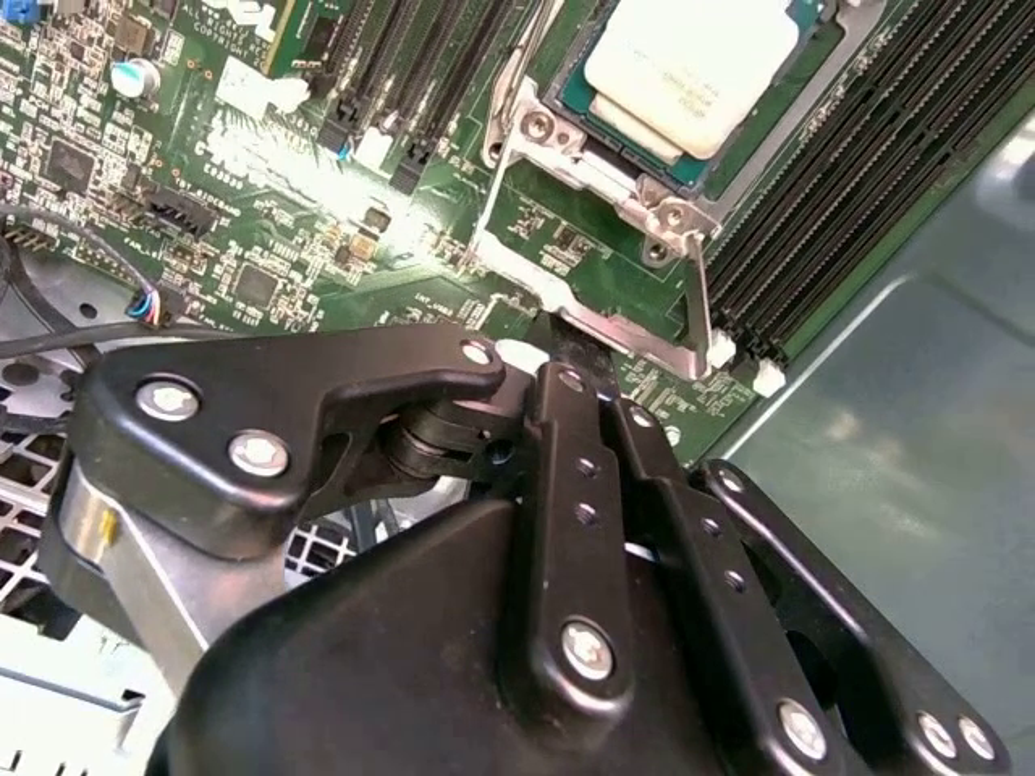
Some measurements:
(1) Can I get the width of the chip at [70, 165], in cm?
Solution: Just about 1.2 cm.
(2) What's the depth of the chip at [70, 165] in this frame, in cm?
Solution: The chip at [70, 165] sits about 18.0 cm away.
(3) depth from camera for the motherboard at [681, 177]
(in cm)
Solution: Somewhere near 17.8 cm.
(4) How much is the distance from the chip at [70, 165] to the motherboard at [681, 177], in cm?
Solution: I'd say 17.2 cm.
